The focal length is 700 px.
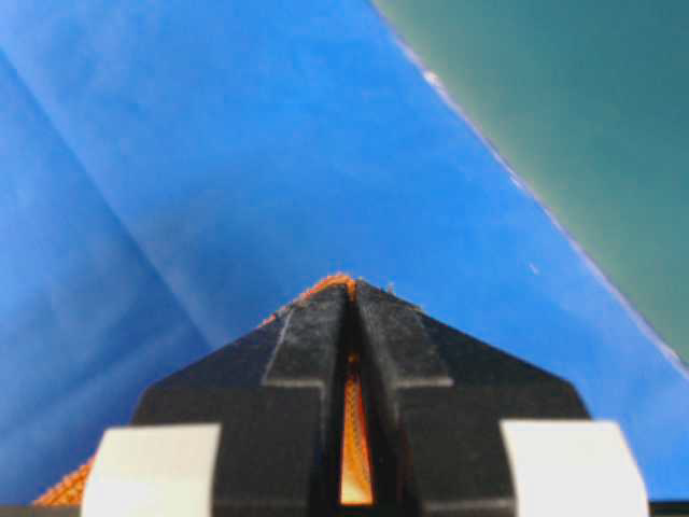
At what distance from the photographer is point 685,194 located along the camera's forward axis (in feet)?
1.19

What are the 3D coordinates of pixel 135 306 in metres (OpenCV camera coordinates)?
(-0.093, 0.017, 0.318)

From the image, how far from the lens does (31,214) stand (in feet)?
1.07

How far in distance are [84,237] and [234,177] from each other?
75 millimetres

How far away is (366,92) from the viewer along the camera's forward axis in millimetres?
363

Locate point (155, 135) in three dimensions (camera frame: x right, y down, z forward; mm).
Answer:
(-91, -65, 343)

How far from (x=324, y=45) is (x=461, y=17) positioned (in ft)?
0.26

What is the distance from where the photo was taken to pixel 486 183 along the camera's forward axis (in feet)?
1.16

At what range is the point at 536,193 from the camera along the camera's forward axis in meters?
0.36

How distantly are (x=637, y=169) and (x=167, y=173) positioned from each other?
24.1 cm

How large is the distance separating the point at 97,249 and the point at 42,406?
2.91 inches

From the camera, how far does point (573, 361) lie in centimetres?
33.2

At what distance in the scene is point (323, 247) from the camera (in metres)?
0.34

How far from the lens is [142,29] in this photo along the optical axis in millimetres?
360

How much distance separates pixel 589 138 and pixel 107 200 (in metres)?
0.25

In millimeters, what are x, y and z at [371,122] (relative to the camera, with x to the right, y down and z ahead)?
(16, -75, 358)

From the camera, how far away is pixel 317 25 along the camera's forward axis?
372mm

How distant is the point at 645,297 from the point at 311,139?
183 mm
